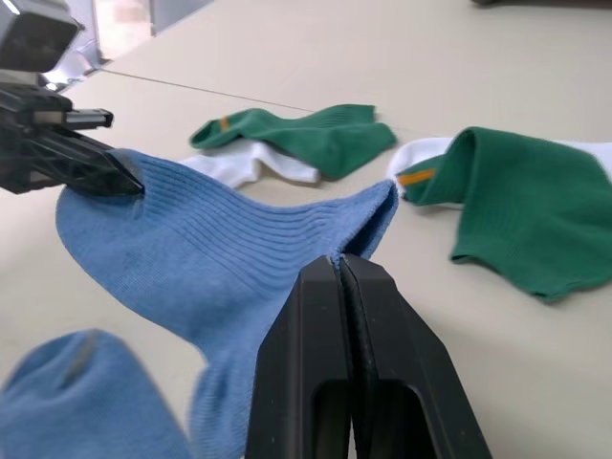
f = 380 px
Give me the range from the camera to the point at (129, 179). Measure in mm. About 214mm.
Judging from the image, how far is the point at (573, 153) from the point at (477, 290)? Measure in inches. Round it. About 4in.
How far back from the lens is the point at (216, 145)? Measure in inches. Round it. About 14in.
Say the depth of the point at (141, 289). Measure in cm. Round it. About 17cm.
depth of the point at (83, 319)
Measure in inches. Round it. About 11in.
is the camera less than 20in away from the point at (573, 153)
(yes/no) Yes.
